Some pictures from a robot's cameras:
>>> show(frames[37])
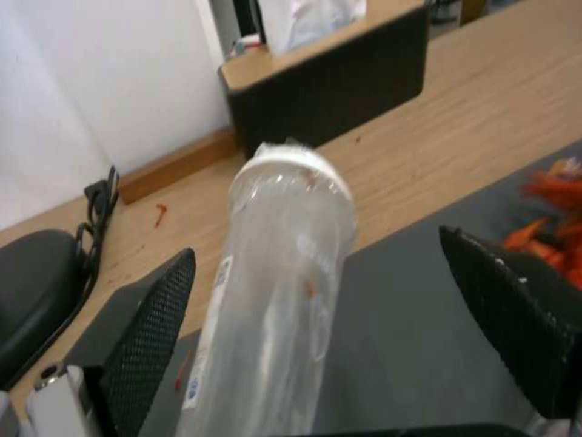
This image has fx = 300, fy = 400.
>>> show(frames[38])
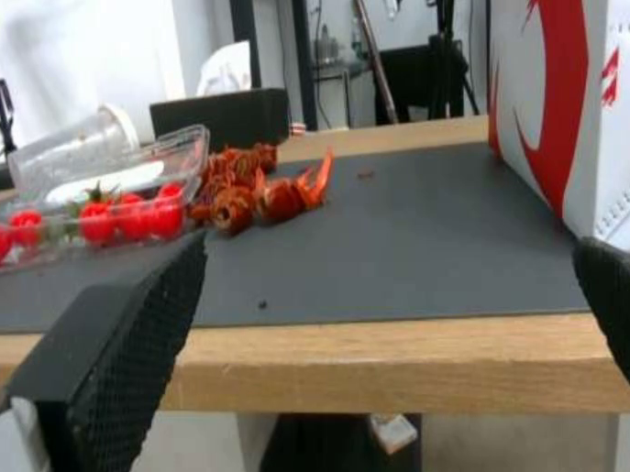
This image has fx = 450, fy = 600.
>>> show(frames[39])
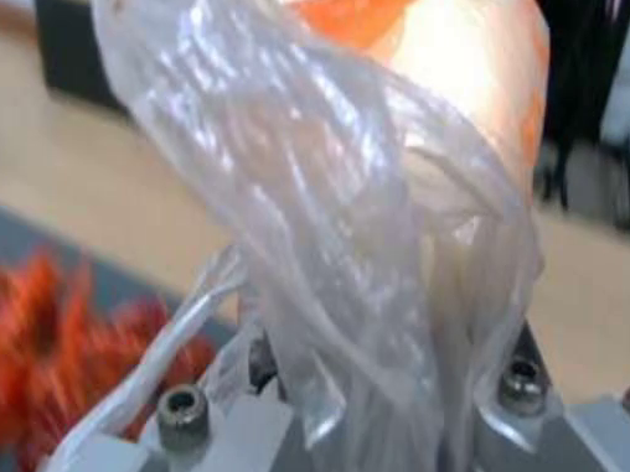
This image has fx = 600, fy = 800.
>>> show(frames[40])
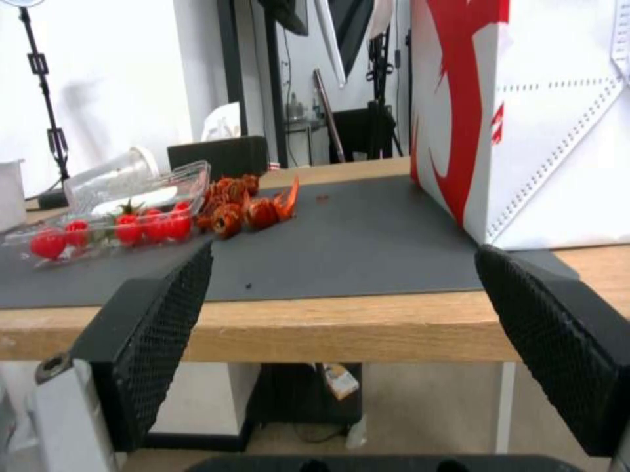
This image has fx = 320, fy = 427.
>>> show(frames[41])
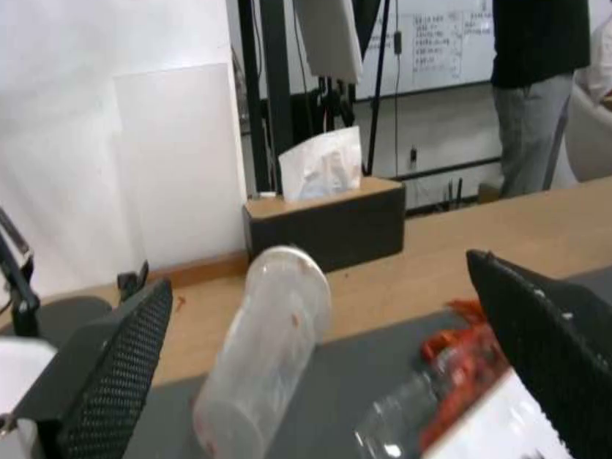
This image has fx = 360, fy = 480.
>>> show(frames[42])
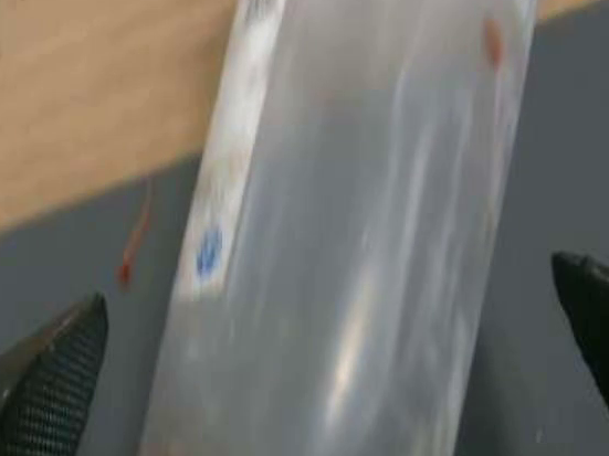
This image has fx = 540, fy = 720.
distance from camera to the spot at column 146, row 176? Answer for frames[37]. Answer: That's 37.4 cm.
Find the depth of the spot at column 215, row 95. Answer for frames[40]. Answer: It's roughly 102.9 cm from the lens.
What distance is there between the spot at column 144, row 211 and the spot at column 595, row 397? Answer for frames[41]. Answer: Approximately 60.9 cm.
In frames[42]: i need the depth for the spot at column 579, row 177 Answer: About 17.6 cm from the camera.
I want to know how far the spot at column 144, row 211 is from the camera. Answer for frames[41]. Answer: The camera is 58.3 cm from the spot at column 144, row 211.
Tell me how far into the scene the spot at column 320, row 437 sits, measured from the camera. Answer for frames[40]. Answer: Somewhere near 115.5 cm.
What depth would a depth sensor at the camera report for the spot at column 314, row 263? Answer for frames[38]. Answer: Roughly 31.2 cm from the viewpoint.
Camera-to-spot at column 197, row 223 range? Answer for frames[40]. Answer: I'd estimate 40.4 cm.
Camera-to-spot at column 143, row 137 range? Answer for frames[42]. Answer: Approximately 21.9 cm.
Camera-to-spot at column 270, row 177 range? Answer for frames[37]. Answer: Around 19.5 cm.
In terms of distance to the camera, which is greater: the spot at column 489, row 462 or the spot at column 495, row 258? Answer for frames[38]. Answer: The spot at column 489, row 462, by depth.
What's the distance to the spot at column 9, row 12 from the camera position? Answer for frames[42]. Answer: 27.3 cm.
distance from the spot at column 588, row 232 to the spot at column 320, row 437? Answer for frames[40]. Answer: roughly 107.8 cm
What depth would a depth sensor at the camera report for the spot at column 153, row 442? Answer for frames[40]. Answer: Its depth is about 121.6 cm.
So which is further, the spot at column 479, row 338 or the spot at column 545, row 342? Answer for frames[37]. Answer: The spot at column 479, row 338 is farther.
